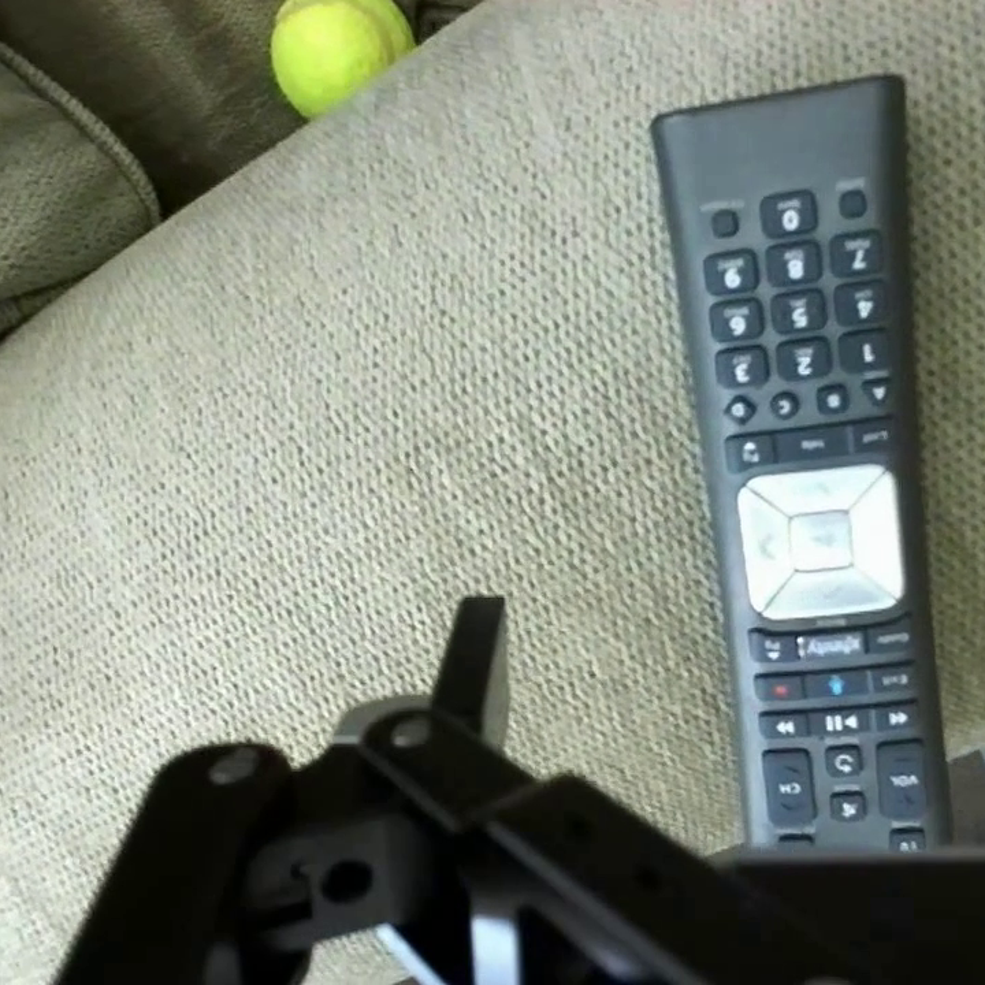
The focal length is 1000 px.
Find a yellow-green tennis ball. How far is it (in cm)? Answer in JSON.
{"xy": [339, 38], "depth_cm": 40.3}
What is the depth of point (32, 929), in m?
0.301
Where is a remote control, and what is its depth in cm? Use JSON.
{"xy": [783, 179], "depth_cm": 19.7}
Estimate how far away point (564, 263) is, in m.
0.239
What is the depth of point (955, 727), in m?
0.268
